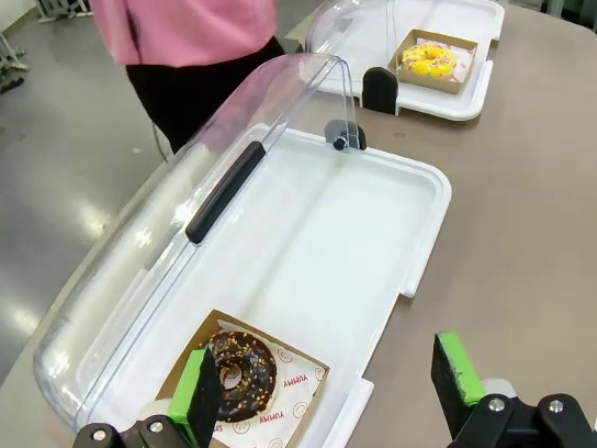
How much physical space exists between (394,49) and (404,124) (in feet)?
0.64

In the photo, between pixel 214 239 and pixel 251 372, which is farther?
pixel 214 239

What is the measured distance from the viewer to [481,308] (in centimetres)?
40.1

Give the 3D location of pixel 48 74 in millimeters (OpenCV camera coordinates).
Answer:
(-2269, -1354, 2926)

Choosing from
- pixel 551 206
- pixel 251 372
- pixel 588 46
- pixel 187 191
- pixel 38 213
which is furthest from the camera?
pixel 38 213

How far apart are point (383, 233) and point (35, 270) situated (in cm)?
188.8

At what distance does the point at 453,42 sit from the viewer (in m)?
0.64

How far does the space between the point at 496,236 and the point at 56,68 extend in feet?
12.38

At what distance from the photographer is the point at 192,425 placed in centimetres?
9.7

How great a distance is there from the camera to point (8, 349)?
1.46 m

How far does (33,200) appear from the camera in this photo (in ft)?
6.50

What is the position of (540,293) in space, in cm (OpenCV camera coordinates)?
(27.9, 8.0, 39.6)

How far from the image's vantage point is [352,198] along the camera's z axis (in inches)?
19.83

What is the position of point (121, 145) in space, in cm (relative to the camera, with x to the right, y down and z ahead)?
(-101.6, -44.9, 209.4)

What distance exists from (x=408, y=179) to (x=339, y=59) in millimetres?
184

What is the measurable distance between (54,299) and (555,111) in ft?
6.40

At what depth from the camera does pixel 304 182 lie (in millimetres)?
530

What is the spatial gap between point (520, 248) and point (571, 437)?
0.42m

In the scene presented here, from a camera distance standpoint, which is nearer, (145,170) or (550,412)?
(550,412)

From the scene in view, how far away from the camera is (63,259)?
169.9cm

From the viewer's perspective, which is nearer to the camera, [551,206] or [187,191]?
[187,191]

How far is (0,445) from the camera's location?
117.0 centimetres

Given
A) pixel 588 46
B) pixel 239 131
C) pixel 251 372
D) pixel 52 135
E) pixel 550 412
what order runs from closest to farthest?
pixel 550 412 < pixel 239 131 < pixel 251 372 < pixel 588 46 < pixel 52 135
